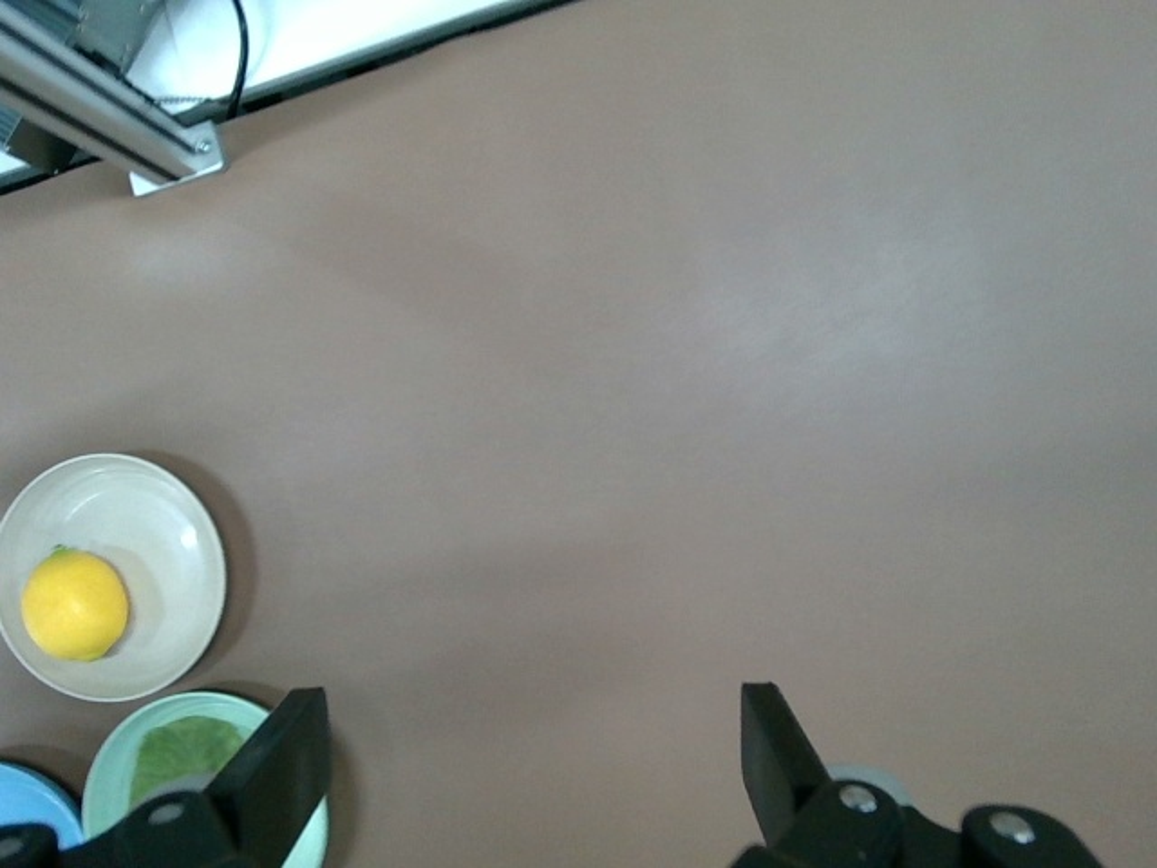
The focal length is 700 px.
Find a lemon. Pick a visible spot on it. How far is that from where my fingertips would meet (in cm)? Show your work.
Where the fingertips would meet: at (536, 691), depth ~ 16.4 cm
Lemon: at (75, 606), depth ~ 52.5 cm
Ahead = object depth - fingertip depth = 52.5 - 16.4 = 36.1 cm
Right of the fingertips ~ -37.4 cm
Down from the fingertips ~ 6.9 cm
Total distance = sqrt(ahead**2 + right**2 + down**2) = sqrt(36.1**2 + (-37.4)**2 + 6.9**2) = 52.4 cm
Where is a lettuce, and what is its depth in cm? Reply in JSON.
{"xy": [190, 753], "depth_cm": 54.0}
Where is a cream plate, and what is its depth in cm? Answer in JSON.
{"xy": [163, 525], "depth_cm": 56.3}
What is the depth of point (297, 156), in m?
0.559
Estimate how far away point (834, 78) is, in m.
0.524
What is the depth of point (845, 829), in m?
0.096
